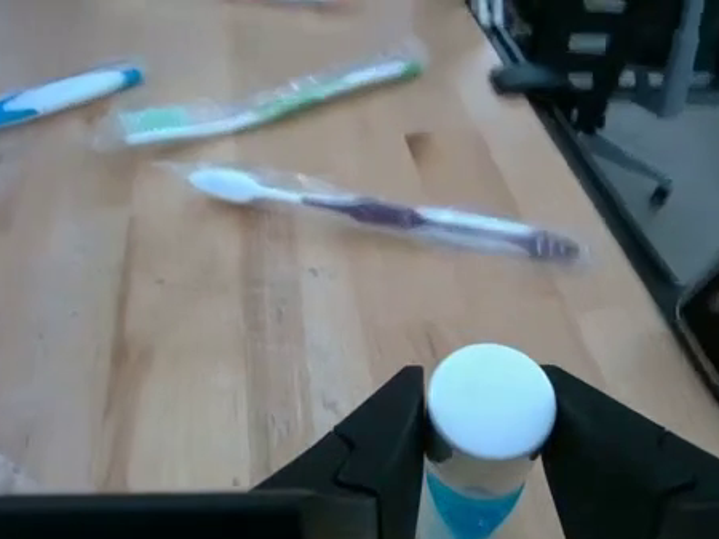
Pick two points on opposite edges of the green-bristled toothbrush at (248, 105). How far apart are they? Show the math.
Actual span ≈ 19.4 cm
Endpoints: (98, 138), (422, 69)
Span in the image = √((422 - 98)² + (138 - 69)²) = 331 px
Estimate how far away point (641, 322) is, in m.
0.235
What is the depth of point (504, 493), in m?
0.095
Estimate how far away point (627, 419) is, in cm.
7.8
